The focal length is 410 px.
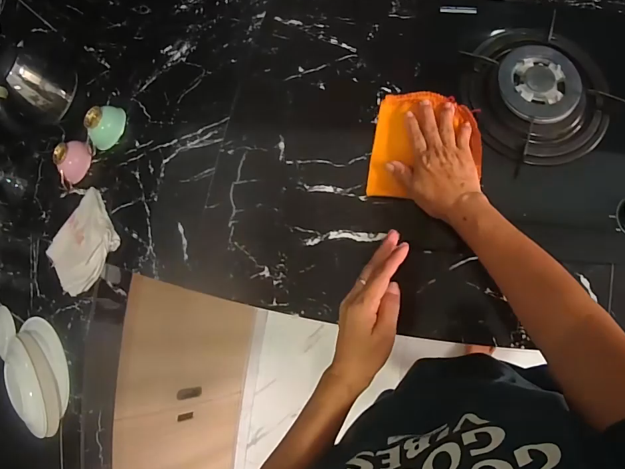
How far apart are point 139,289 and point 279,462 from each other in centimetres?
59.8

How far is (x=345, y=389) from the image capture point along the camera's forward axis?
1.277 ft

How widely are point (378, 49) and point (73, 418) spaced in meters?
0.896

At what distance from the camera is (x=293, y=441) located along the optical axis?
382 mm

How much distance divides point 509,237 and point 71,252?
757 mm

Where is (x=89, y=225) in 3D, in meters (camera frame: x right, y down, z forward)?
(-0.430, -0.005, 0.701)

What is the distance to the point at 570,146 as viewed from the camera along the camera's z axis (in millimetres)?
454

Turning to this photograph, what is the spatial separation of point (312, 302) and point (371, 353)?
17.2cm

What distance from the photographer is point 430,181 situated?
47.9 centimetres

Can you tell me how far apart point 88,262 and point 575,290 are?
0.756m

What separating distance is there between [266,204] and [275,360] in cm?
103.2

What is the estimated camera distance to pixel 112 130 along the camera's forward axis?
740 mm

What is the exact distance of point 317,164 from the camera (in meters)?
0.586

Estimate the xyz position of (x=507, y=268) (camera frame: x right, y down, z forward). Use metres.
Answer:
(0.193, 0.038, 0.377)

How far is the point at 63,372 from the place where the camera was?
0.674 m

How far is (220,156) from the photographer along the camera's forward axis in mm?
648

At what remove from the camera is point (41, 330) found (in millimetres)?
697

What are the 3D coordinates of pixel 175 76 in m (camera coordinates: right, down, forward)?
(-0.279, -0.301, 0.735)
